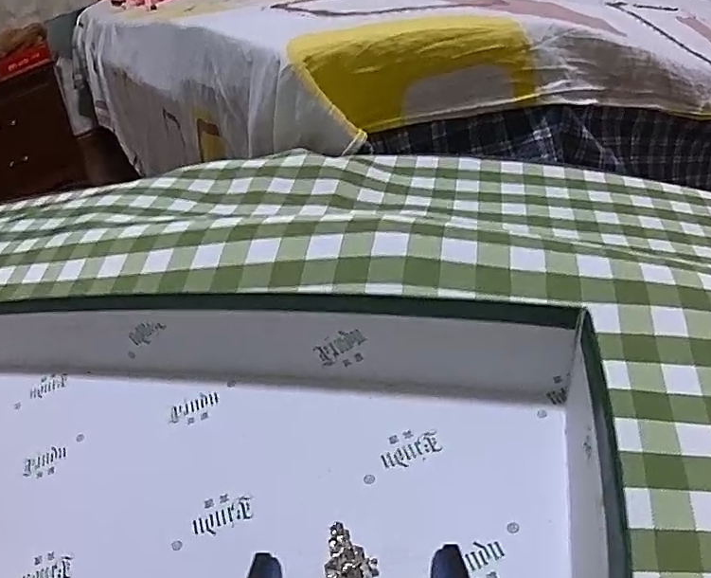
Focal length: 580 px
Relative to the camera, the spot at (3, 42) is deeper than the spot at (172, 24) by 1.014 metres.
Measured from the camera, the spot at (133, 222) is 0.327 metres away.
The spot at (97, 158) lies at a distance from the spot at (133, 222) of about 1.961 metres.
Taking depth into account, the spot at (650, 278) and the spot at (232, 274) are 0.181 metres apart.
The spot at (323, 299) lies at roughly 0.182 metres from the camera.
